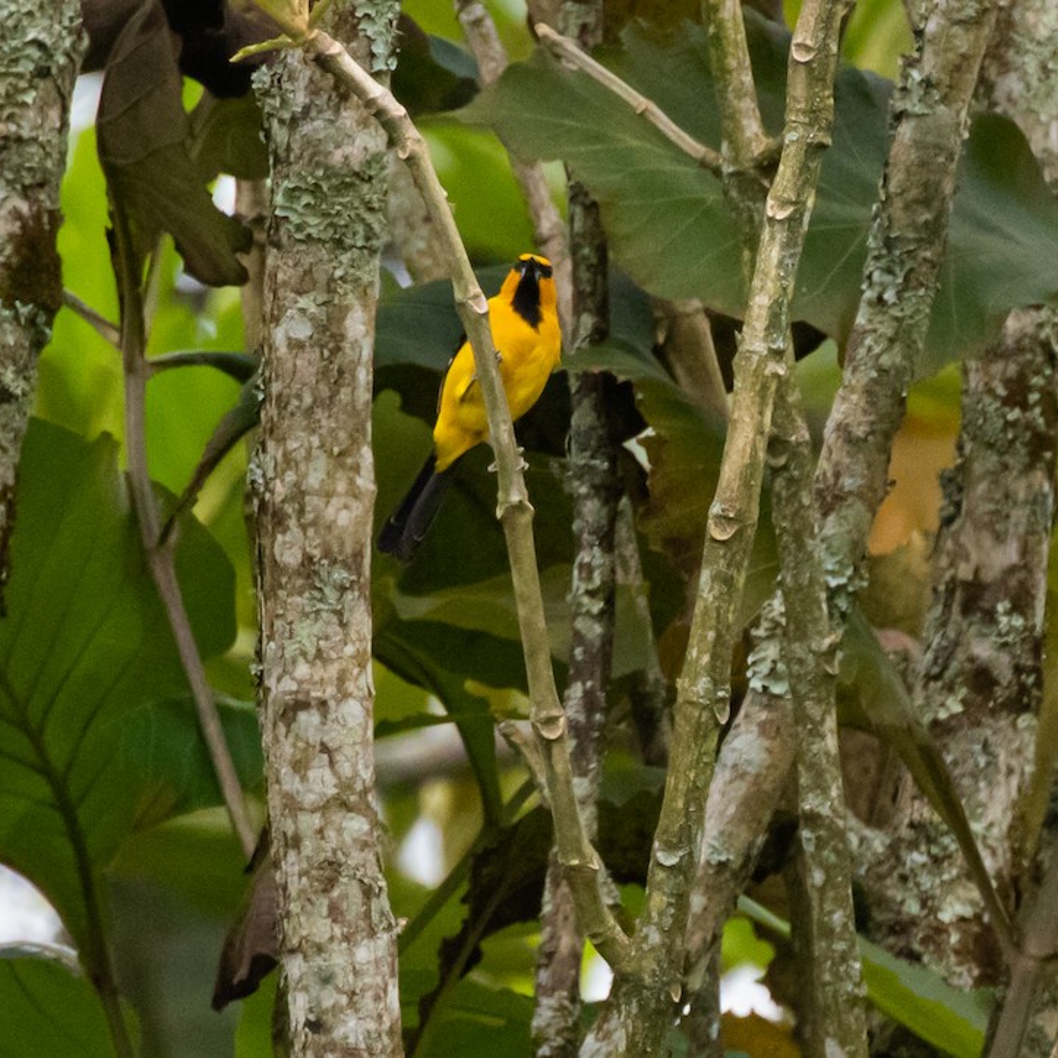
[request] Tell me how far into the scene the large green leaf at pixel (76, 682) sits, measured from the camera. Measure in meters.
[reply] 1.71 meters
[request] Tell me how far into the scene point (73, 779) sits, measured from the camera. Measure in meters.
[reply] 1.72 meters
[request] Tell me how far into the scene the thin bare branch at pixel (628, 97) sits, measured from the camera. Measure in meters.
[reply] 1.29 meters
